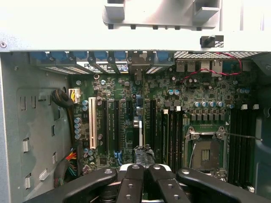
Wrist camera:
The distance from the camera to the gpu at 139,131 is 0.221m.
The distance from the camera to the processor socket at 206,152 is 0.296m.
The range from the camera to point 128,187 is 0.083m.
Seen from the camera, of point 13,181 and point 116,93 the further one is point 116,93.
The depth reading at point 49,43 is 0.131m.
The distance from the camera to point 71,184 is 0.086m.
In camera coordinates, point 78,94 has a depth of 0.274m.
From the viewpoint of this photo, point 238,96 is 0.291m away.
